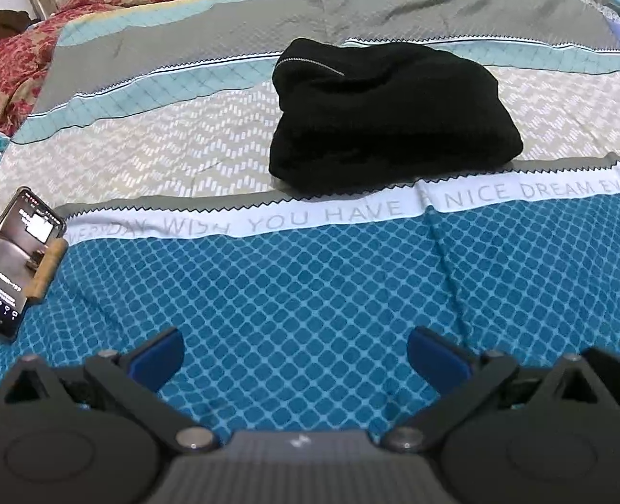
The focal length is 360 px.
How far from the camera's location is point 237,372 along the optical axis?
0.708 ft

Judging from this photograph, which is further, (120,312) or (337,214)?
(337,214)

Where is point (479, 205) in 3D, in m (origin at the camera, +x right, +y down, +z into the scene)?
(0.144, -0.039, 0.278)

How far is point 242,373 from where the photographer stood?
0.707 feet

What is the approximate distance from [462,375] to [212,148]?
366mm

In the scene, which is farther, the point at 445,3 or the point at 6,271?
the point at 445,3

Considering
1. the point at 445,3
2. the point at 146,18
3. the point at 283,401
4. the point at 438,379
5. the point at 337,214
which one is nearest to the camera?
the point at 438,379

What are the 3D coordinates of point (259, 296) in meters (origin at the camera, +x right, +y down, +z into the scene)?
(-0.037, 0.032, 0.258)

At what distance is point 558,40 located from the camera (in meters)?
0.475

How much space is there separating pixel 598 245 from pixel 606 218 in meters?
0.040

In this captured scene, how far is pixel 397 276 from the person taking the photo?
0.248m

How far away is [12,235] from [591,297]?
520 millimetres

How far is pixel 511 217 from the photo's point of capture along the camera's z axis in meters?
0.259

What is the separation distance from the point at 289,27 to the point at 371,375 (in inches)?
24.01

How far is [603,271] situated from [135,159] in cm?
51.2

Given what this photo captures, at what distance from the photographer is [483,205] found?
27.6 cm

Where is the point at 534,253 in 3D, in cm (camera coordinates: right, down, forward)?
(17.2, 0.2, 23.4)

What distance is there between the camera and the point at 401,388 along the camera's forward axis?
7.56 inches

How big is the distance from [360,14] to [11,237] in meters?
0.660

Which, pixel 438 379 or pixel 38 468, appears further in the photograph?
pixel 438 379

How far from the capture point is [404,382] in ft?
0.635

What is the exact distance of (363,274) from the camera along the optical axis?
25.5cm

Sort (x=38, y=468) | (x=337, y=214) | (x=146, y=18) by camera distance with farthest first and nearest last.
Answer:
(x=146, y=18) → (x=337, y=214) → (x=38, y=468)
